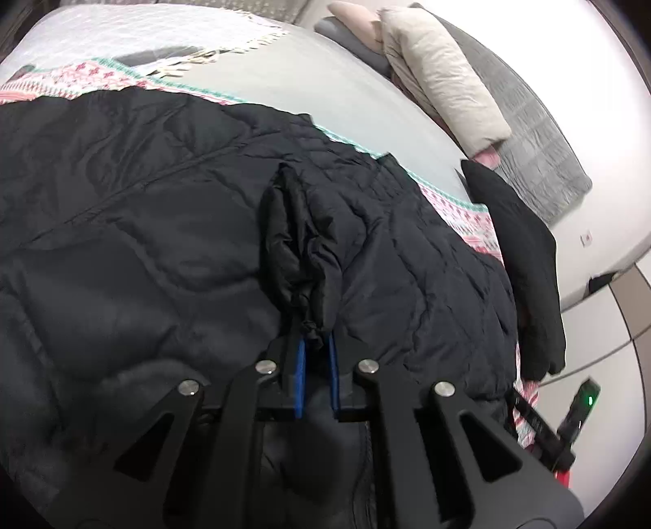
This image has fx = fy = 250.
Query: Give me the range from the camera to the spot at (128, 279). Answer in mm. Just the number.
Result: 101
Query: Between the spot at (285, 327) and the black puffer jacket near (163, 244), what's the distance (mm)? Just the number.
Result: 85
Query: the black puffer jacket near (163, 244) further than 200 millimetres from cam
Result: no
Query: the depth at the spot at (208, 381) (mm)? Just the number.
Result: 103
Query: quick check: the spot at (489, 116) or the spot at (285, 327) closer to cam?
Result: spot at (285, 327)
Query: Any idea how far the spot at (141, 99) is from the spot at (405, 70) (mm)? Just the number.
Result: 1237
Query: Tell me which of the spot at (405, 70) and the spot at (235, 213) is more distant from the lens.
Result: spot at (405, 70)
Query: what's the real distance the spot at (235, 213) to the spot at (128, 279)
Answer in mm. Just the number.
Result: 83
